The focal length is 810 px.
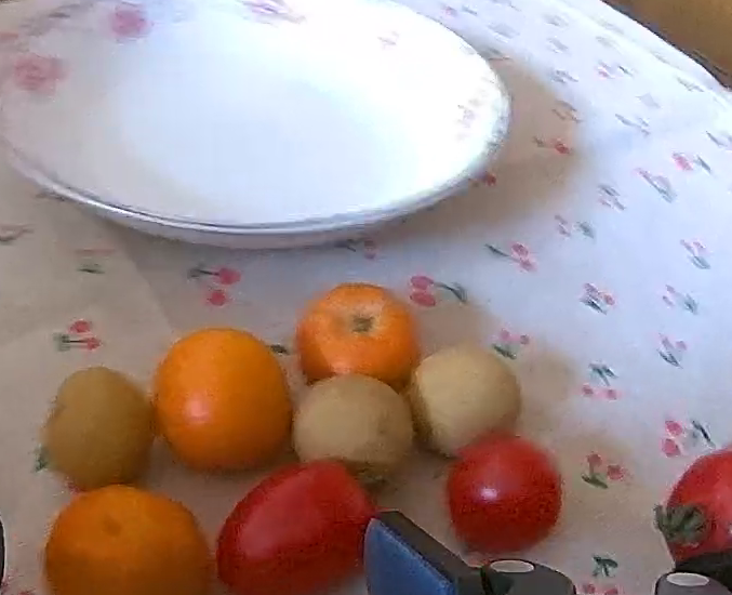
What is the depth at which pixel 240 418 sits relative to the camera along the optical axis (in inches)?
7.16

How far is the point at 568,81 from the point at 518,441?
0.794 ft

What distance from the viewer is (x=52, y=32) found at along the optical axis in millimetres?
297

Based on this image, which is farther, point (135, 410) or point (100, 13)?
point (100, 13)

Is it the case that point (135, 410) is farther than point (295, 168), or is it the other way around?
point (295, 168)

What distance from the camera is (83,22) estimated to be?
310mm

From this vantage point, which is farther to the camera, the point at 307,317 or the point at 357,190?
the point at 357,190

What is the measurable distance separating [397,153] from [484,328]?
0.083m

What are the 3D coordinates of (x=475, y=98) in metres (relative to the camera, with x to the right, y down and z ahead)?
(0.042, -0.073, 0.295)

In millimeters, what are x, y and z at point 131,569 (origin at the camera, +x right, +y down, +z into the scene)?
(-44, 53, 147)

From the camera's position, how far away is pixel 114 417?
17.6cm

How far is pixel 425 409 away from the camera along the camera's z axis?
20.0 cm

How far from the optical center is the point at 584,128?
1.142ft

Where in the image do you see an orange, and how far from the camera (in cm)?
[128, 560], 14.7 cm

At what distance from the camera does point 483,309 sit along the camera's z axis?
0.838 feet

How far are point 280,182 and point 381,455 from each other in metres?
0.124

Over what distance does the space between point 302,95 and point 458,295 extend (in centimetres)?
11.7

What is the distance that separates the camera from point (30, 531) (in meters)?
0.172
